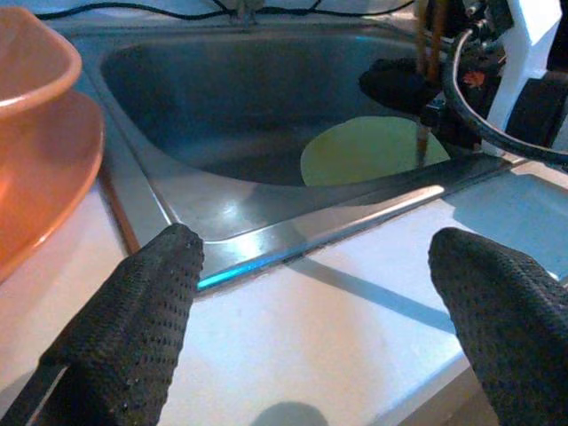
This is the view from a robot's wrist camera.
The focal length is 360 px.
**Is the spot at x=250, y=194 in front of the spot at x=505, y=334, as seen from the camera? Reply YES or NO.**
NO.

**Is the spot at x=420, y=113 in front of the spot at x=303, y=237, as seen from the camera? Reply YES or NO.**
NO.

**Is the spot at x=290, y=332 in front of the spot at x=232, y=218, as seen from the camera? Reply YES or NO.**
YES.

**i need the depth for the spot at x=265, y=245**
Approx. 16.0cm.

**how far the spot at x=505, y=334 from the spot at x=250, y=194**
Approx. 14.2cm.

